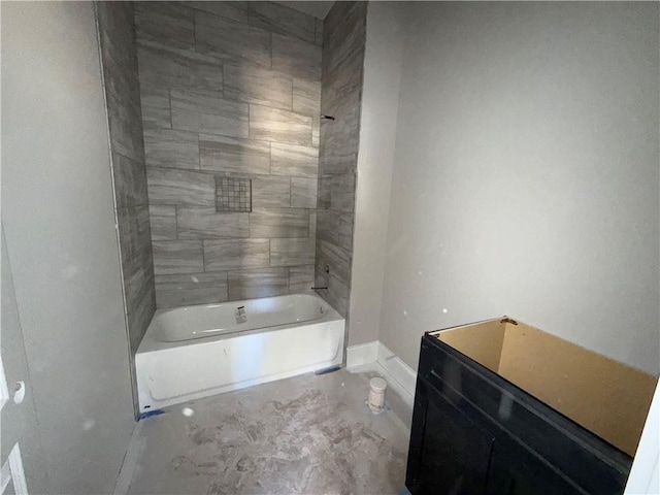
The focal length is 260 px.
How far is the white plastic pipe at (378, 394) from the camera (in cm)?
171.1
